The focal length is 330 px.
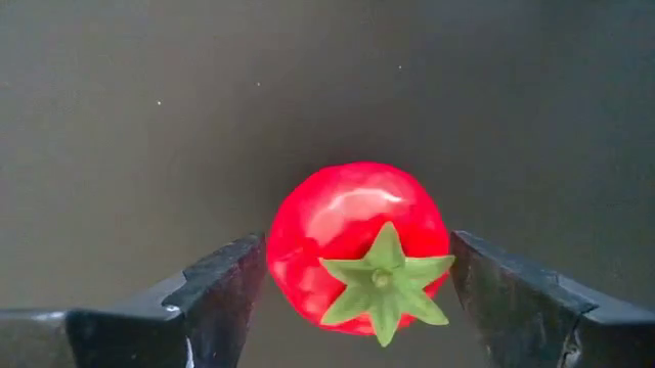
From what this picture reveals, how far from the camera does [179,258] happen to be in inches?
5.85

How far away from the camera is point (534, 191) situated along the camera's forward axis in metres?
0.173

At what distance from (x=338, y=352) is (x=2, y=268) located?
0.512ft

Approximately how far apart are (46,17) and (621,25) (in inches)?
9.66

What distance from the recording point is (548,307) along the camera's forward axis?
6.4 cm

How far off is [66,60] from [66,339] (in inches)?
4.99

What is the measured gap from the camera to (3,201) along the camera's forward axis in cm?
13.0

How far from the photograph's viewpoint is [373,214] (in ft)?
0.338

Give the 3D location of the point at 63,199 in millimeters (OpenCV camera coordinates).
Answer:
(-109, 5, 134)

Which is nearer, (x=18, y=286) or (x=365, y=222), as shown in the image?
(x=365, y=222)

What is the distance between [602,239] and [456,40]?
14.7 cm

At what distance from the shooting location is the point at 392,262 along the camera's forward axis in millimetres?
97

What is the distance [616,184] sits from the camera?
182mm

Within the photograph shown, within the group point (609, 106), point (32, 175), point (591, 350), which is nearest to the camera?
point (591, 350)

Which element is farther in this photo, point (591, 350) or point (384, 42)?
point (384, 42)

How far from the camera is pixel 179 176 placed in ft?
0.458

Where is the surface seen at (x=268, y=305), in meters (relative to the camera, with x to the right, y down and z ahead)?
(-0.030, 0.058, 0.162)
